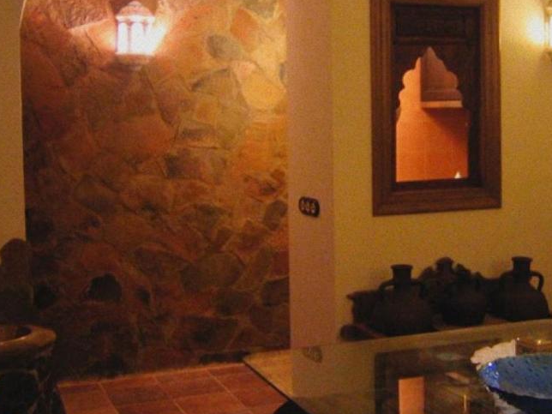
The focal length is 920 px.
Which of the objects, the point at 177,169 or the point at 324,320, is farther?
the point at 177,169

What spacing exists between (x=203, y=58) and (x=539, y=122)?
6.19ft

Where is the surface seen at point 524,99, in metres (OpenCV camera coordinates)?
(1.16, -0.50, 4.22)

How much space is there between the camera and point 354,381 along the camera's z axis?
8.08 ft

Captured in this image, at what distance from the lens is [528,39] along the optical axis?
4198mm

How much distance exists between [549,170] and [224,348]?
2115 millimetres

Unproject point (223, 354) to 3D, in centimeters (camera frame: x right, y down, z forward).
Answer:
(-30, 84, 529)

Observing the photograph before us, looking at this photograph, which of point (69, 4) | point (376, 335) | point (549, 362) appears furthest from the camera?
point (69, 4)

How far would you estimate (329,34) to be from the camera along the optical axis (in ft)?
12.9

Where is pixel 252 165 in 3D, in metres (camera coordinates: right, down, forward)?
(-0.13, -0.23, 5.21)

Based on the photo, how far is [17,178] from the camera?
3.66 m

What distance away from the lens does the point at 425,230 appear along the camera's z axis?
4.12 metres

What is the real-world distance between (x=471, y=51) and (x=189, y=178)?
1765 mm

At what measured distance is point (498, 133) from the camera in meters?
4.17

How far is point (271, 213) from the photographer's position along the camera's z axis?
5275mm

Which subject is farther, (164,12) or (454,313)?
(164,12)

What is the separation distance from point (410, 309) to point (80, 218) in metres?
2.01

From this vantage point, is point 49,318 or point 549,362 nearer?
point 549,362

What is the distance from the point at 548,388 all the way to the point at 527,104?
2.31 meters

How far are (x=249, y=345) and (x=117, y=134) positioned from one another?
1413 millimetres

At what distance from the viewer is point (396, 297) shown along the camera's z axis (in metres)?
3.81

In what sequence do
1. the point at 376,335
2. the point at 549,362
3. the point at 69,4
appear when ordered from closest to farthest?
the point at 549,362 → the point at 376,335 → the point at 69,4

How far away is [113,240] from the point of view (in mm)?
5016
